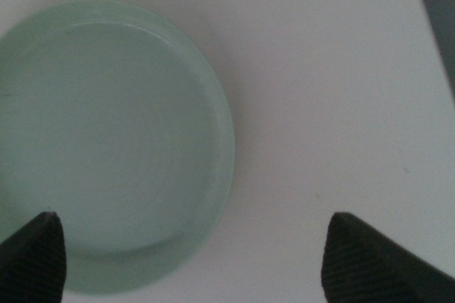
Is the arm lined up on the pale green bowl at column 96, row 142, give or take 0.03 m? no
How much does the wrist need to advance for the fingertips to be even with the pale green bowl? 0.176 m ahead.
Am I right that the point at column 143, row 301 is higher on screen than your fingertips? No.
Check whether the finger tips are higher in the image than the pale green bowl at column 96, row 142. No.
